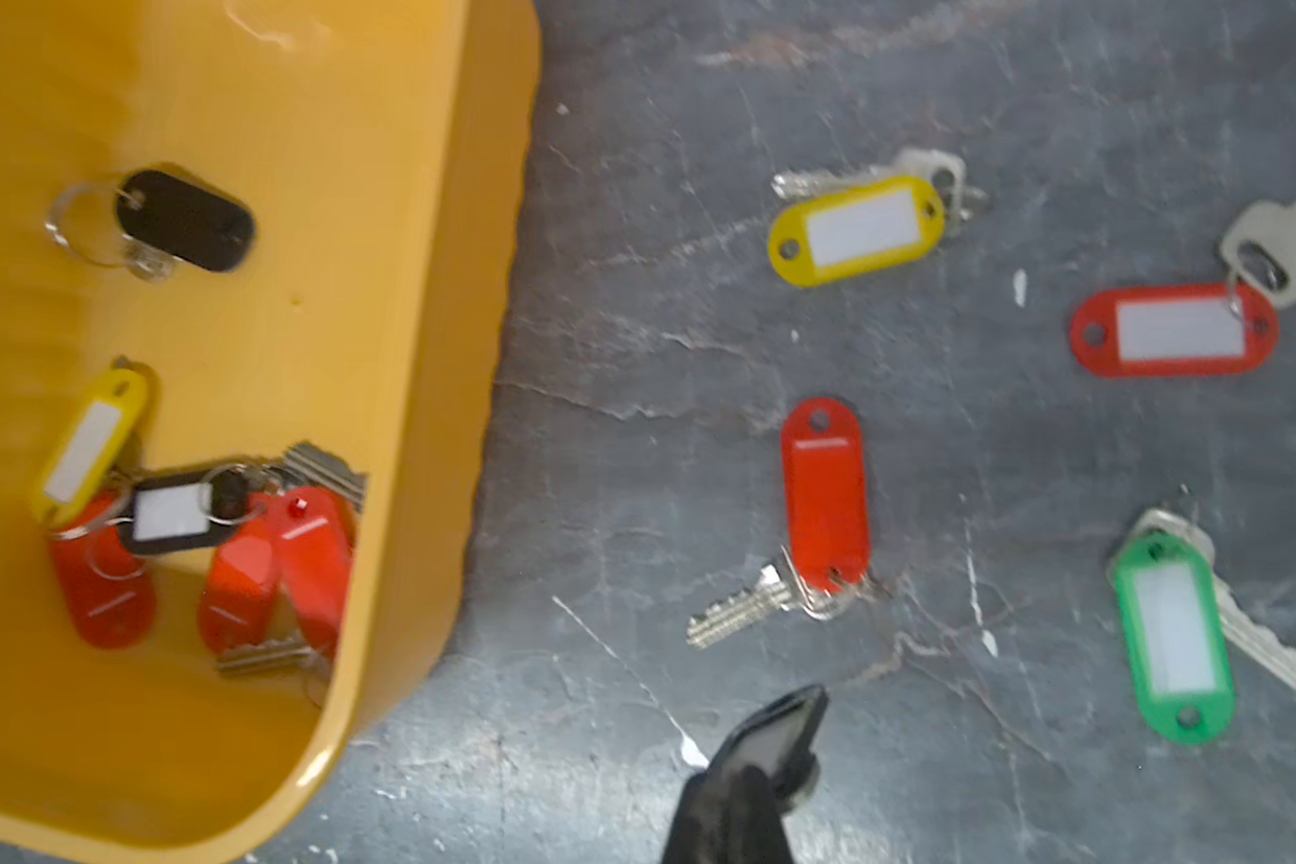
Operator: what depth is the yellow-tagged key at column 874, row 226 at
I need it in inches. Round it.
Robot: 8 inches
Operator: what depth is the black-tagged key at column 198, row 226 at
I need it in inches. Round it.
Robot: 9 inches
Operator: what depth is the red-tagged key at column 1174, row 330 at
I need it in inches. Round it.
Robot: 7 inches
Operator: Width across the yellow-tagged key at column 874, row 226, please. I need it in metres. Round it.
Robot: 0.02 metres
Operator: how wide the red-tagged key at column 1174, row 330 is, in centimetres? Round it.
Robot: 2 centimetres
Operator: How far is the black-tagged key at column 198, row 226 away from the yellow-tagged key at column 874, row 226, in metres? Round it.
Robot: 0.21 metres
